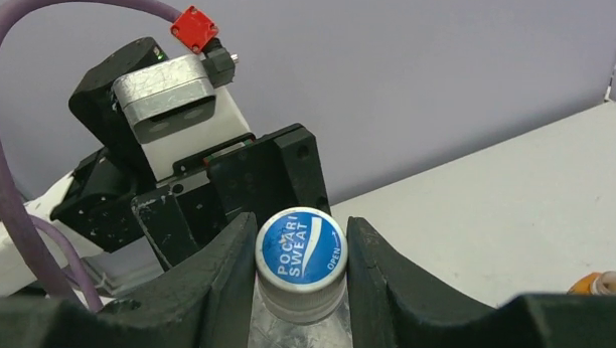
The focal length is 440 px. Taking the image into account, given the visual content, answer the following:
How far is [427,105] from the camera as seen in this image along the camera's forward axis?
2.438ft

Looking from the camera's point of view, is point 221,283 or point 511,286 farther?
point 511,286

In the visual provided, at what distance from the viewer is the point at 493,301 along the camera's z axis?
61.4cm

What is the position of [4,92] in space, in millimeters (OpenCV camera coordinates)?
(-396, -107, 564)

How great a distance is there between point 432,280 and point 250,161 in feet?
0.545

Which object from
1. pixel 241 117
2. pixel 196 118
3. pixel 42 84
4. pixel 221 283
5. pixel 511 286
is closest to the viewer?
pixel 221 283

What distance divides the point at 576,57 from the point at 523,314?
891 millimetres

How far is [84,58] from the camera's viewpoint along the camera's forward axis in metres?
0.560

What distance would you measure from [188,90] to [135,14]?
0.405m

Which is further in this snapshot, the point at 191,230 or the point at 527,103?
the point at 527,103

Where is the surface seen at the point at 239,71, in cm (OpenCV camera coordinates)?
(-9.7, -14.5, 61.8)

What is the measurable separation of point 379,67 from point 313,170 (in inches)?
18.38

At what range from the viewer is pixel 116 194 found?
323mm

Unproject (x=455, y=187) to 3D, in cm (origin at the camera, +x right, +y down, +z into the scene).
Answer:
(26.4, 2.4, 78.2)

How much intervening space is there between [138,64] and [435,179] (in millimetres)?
644

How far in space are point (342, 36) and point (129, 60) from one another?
407mm

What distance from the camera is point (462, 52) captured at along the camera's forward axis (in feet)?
2.283

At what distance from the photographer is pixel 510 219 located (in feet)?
2.312

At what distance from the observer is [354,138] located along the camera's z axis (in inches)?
29.40

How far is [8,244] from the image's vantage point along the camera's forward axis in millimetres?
367

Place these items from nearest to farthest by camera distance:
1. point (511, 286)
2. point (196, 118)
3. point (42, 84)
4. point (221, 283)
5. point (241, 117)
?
point (221, 283) < point (196, 118) < point (241, 117) < point (42, 84) < point (511, 286)

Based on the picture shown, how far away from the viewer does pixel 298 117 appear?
0.690 m
